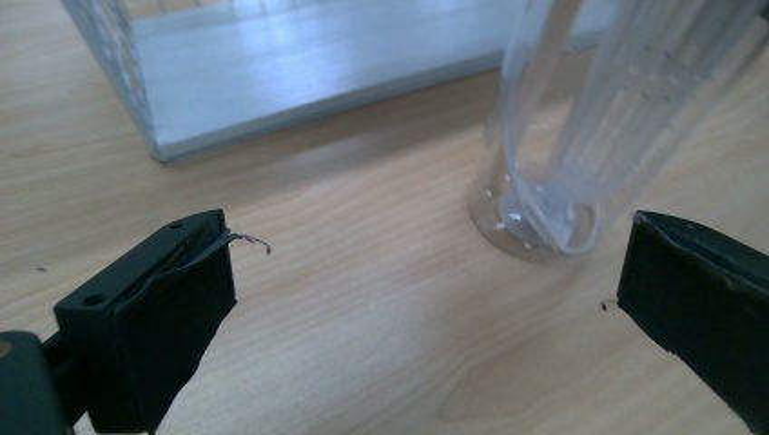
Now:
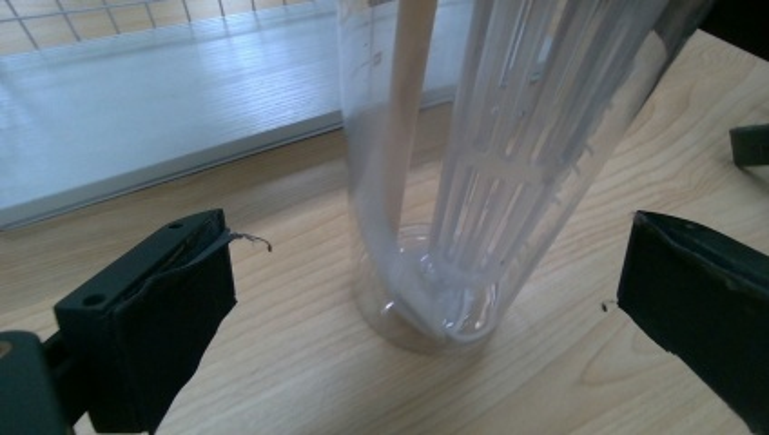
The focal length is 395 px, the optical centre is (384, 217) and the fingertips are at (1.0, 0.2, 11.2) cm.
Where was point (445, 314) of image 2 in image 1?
[553, 230]
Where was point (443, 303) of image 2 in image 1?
[552, 221]
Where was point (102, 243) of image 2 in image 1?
[253, 173]
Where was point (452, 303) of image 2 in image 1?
[559, 221]
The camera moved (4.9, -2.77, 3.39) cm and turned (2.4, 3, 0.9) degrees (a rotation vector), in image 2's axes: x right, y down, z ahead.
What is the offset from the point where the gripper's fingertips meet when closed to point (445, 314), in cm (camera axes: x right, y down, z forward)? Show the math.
Same point in image 1: (553, 230)
Lens distortion: small
Without the rotation = (553, 230) rotated by (-2.4, -3, -0.9) degrees = (530, 244)
Disparity in x = 530 - 445 = 85 px
Pixels from centre = 530 - 384 = 146 px
Depth = (focal length * move right - pixels from centre * move ahead) / disparity = (395 * 4.9 - 146 * 3.39) / 85 = (1935.5 - 494.94) / 85 = 1440.56 / 85 = 16.9 cm
Right of the camera = (x - centre x) * depth / focal length = (445 - 384) * 16.9 / 395 = 2.6 cm
Down from the camera = (y - centre y) * depth / focal length = (314 - 217) * 16.9 / 395 = 4.2 cm
From the fingertips = (right, down, depth) - fingertips = (2.6, 4.2, 16.9) - (1.0, 0.2, 11.2) = (1.6, 4.0, 5.7) cm
Would the fingertips close on that exact spot? no
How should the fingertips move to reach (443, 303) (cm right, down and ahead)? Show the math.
Same point in image 1: (552, 221)
Lens distortion: small
Without the rotation = (552, 221) rotated by (-2.4, -3, -0.9) degrees = (528, 235)
Disparity in x = 528 - 443 = 85 px
Pixels from centre = 528 - 384 = 144 px
Depth = (focal length * move right - pixels from centre * move ahead) / disparity = (395 * 4.9 - 144 * 3.39) / 85 = (1935.5 - 488.16) / 85 = 1447.34 / 85 = 17.0 cm
Right of the camera = (x - centre x) * depth / focal length = (443 - 384) * 17.0 / 395 = 2.5 cm
Down from the camera = (y - centre y) * depth / focal length = (303 - 217) * 17.0 / 395 = 3.7 cm
From the fingertips = (right, down, depth) - fingertips = (2.5, 3.7, 17.0) - (1.0, 0.2, 11.2) = (1.5, 3.5, 5.8) cm
Would the fingertips close on that exact spot? no
